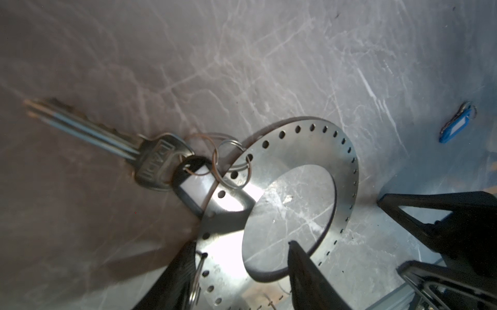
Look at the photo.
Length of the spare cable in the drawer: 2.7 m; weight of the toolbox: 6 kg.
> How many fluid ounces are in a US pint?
There are 16 US fluid ounces in a US pint.
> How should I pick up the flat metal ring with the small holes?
Grip it gently by its rim and lift slowly, since it may be slippery or have sharp edges.
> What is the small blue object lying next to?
It lies on the grey surface near the right edge of the view, above the black gripper part.
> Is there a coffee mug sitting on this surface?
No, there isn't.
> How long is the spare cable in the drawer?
2.7 m
> In the gripper frame, what is the left/right and up/down move toward the black tag located at 192,185?
Left 24mm, up 35mm.
